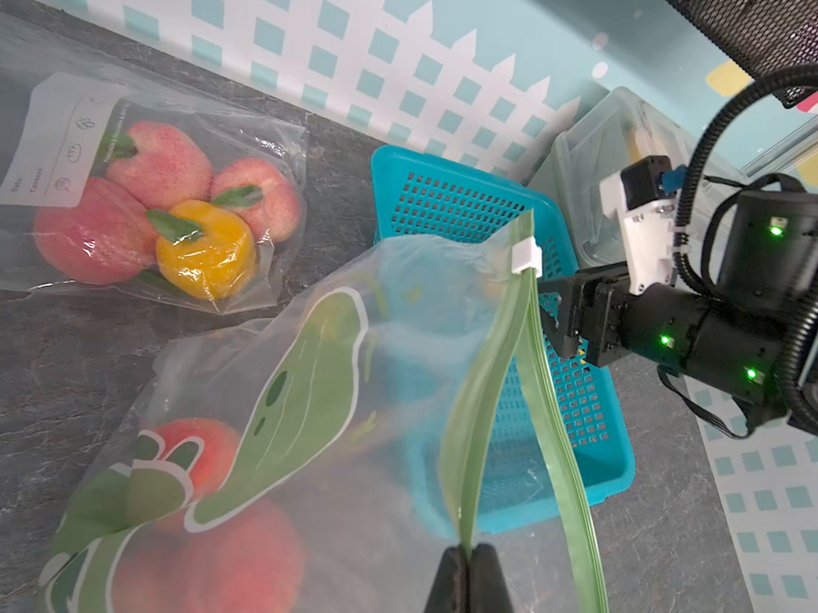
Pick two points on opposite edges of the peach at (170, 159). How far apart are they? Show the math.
True span ≈ 6.7 cm
Opposite edges: (139, 200), (188, 136)
Apparent span = √((188 − 139)² + (200 − 136)²) = 81 px
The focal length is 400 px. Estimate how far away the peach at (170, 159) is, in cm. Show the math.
Distance from the camera = focal length × true span ÷ apparent span = 400 × 6.7 ÷ 81 = 33.1 cm
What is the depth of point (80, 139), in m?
0.296
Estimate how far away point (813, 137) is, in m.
0.657
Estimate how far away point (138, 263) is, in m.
0.300
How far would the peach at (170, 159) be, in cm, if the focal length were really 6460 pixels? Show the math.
Distance from the camera = focal length × true span ÷ apparent span = 6460 × 6.7 ÷ 81 = 534.3 cm
